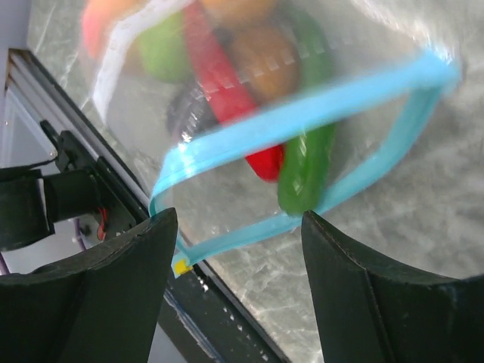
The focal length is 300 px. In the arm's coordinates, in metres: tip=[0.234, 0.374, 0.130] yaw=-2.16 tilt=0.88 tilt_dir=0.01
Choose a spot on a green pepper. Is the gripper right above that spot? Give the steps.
Green pepper: pixel (305, 169)
Where the gripper would land: (299, 190)
Gap right in the picture ≈ 0.004 m
Gap up in the picture ≈ 0.014 m
Picture right, in the arm's axes = (cos(yaw), sin(yaw)) = (cos(-2.16), sin(-2.16)) = (-0.556, -0.831)
Picture up, in the arm's axes = (-sin(yaw), cos(yaw)) = (0.831, -0.556)
Move = gap right * picture right + gap up * picture up = 0.004 * (-0.556, -0.831) + 0.014 * (0.831, -0.556) = (0.009, -0.011) m
Target = tip + move = (0.234, 0.374) + (0.009, -0.011) = (0.243, 0.363) m
Length of the move = sqrt(0.009^2 + (-0.011)^2) = 0.014 m
Lined up (within 0.02 m)? 0.014 < 0.02, so yes
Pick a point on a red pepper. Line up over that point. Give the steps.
Red pepper: pixel (231, 101)
Where the gripper would land: (299, 190)
Gap right in the picture ≈ -0.051 m
Gap up in the picture ≈ 0.061 m
Picture right, in the arm's axes = (cos(yaw), sin(yaw)) = (cos(-2.16), sin(-2.16)) = (-0.556, -0.831)
Picture up, in the arm's axes = (-sin(yaw), cos(yaw)) = (0.831, -0.556)
Move = gap right * picture right + gap up * picture up = -0.051 * (-0.556, -0.831) + 0.061 * (0.831, -0.556) = (0.079, 0.008) m
Target = tip + move = (0.234, 0.374) + (0.079, 0.008) = (0.313, 0.382) m
Length of the move = sqrt(0.079^2 + 0.008^2) = 0.079 m
Already lined up (within 0.02 m)? 0.079 >= 0.02, so no
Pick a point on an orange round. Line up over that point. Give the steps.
Orange round: pixel (261, 52)
Where the gripper would land: (299, 190)
Gap right in the picture ≈ -0.037 m
Gap up in the picture ≈ 0.097 m
Picture right, in the arm's axes = (cos(yaw), sin(yaw)) = (cos(-2.16), sin(-2.16)) = (-0.556, -0.831)
Picture up, in the arm's axes = (-sin(yaw), cos(yaw)) = (0.831, -0.556)
Move = gap right * picture right + gap up * picture up = -0.037 * (-0.556, -0.831) + 0.097 * (0.831, -0.556) = (0.101, -0.023) m
Target = tip + move = (0.234, 0.374) + (0.101, -0.023) = (0.335, 0.351) m
Length of the move = sqrt(0.101^2 + (-0.023)^2) = 0.104 m
Already lined up (within 0.02 m)? 0.104 >= 0.02, so no
